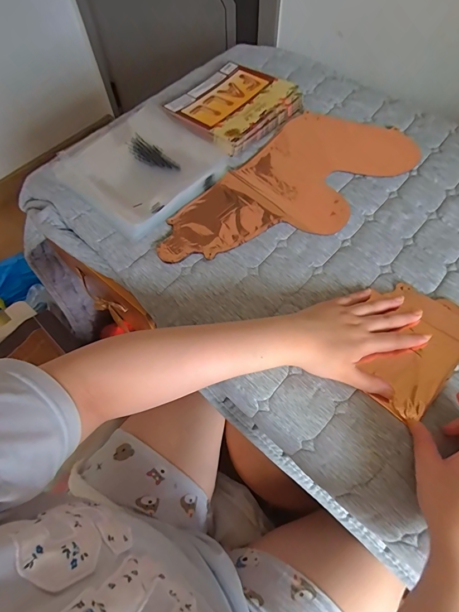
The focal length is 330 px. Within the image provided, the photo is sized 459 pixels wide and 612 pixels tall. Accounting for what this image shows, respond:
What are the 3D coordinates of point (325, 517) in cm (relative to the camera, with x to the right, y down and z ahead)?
(16.1, 35.7, 54.3)

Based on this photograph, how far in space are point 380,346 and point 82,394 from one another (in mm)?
328

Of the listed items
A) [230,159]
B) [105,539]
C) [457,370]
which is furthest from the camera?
[230,159]

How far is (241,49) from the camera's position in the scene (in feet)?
2.43

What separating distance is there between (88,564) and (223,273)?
1.109 feet

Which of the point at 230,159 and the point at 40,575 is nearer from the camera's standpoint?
the point at 40,575

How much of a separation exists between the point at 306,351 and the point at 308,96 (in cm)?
53.4

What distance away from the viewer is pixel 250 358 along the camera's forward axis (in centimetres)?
35.5

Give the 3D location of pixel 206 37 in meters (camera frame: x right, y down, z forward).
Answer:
(-0.107, -1.206, 1.549)

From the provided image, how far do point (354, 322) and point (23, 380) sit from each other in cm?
34.9

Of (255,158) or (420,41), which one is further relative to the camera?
(420,41)

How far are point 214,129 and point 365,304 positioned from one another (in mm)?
391

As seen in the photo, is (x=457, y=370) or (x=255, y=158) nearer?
(x=457, y=370)

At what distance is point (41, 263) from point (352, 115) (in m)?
0.65

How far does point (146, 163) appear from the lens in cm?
56.0

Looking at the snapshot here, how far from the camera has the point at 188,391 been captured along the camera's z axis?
375mm

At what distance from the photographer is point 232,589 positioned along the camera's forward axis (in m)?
0.43

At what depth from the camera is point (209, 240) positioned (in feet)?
1.57

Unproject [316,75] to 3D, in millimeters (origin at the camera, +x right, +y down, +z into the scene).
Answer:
(176, -465, 694)

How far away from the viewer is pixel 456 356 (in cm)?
38.1

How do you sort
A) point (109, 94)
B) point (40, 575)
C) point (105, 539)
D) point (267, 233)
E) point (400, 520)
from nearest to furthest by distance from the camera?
point (40, 575) → point (105, 539) → point (400, 520) → point (267, 233) → point (109, 94)

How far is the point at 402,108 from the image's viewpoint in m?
0.62

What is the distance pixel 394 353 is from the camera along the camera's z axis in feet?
1.29
